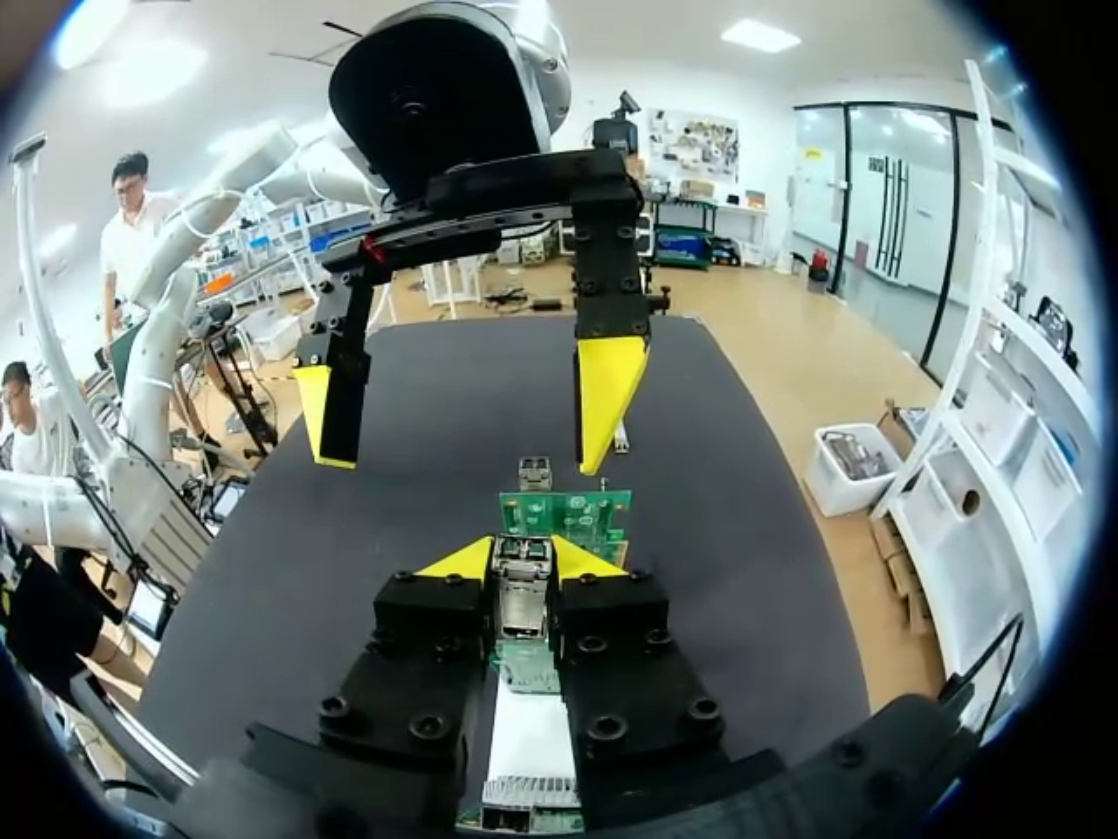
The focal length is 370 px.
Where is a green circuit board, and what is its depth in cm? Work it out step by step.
Location: (580, 516)
Edge pixels: (503, 526), (615, 526)
Size in pixels = 615 − 503 = 112 px
Physical size ≈ 6.1 cm
Distance = focal length × physical size ÷ size in pixels = 370 × 6.1 ÷ 112 = 20.2 cm
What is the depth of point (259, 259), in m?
2.566
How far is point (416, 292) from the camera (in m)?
3.108
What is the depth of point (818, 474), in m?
1.102
